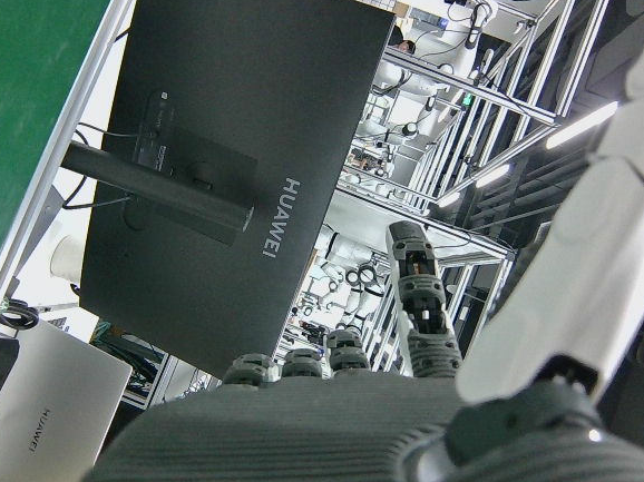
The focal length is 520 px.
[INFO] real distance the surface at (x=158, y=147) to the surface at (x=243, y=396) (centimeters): 62.3
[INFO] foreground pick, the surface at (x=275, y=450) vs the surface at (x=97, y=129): surface at (x=275, y=450)
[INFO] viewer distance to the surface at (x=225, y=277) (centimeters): 68.3
